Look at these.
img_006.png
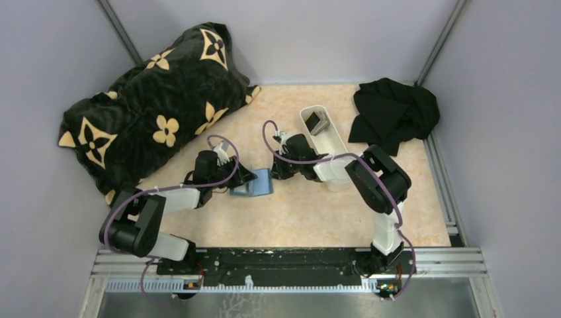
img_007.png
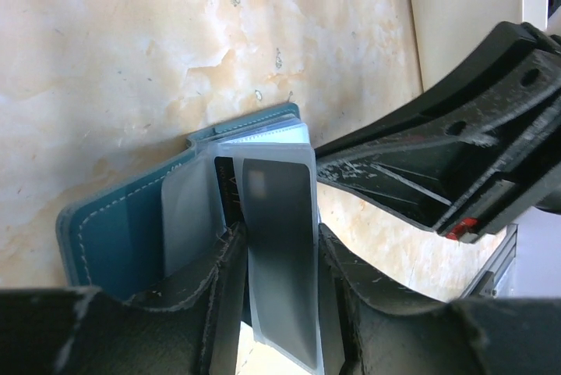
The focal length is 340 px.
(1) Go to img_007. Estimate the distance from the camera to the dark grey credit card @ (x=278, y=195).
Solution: about 5.6 inches
